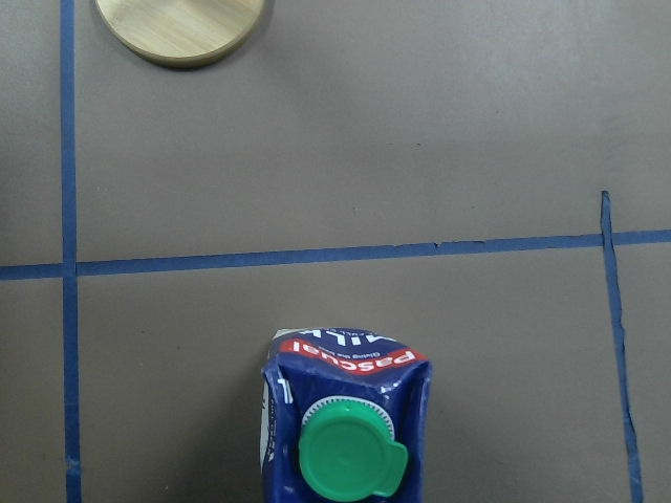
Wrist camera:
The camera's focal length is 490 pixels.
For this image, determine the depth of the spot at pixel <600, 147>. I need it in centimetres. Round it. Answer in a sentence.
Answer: The distance between the lens and the spot at pixel <600, 147> is 38 cm.
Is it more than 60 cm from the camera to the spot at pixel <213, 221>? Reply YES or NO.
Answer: NO
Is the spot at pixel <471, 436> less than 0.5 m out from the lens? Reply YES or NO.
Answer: YES
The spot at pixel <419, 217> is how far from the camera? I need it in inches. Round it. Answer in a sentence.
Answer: From the lens, the spot at pixel <419, 217> is about 14 in away.
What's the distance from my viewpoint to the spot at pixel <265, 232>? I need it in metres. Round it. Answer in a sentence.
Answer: The spot at pixel <265, 232> lies at roughly 0.36 m from the camera.
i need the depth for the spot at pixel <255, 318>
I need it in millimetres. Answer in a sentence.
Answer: In camera coordinates, the spot at pixel <255, 318> has a depth of 350 mm.
